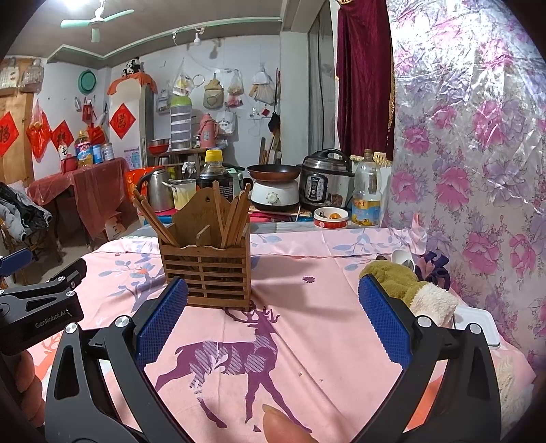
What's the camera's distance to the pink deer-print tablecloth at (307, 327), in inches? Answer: 11.1 in
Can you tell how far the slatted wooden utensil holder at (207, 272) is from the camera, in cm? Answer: 31.4 cm
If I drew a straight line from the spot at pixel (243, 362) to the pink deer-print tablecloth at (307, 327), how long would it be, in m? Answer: 0.111 m
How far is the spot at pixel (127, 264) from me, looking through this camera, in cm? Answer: 44.7 cm
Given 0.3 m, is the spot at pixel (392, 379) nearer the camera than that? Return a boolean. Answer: True
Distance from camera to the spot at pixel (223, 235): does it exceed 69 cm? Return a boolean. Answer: False
